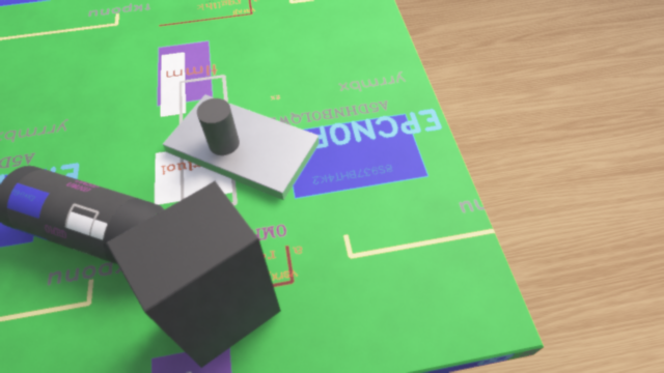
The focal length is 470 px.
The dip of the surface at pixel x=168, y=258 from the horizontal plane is 0°.
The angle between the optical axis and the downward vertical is 34°.
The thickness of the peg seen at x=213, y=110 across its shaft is 3.3 centimetres.
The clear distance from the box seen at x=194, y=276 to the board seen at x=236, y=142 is 7.5 centimetres.
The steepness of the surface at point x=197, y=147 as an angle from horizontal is 0°.
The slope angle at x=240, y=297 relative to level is 90°.
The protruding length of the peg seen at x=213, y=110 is 5.1 centimetres.
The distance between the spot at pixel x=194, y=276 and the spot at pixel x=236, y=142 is 22.7 centimetres.
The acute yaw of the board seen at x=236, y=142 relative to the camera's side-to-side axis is 25°.
